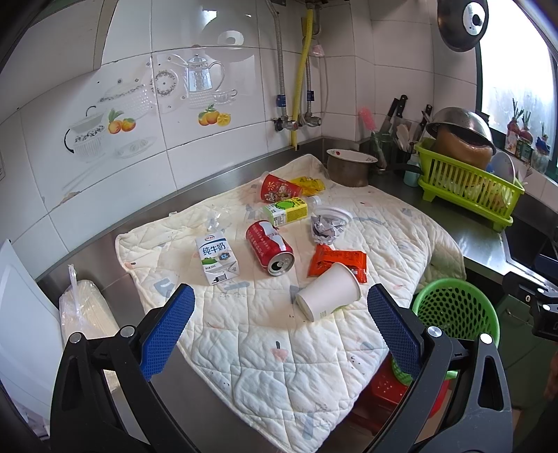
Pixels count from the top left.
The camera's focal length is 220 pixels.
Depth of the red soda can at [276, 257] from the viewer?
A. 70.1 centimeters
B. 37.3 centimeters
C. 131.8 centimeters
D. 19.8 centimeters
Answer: B
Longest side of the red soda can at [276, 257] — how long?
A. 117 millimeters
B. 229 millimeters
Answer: A
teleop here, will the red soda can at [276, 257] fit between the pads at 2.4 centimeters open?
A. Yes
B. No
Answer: B
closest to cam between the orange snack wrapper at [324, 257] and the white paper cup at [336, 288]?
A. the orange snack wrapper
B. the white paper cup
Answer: B
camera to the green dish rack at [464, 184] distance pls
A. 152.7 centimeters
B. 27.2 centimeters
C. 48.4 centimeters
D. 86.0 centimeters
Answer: C
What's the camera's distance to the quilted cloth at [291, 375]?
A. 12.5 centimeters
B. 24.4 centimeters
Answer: B
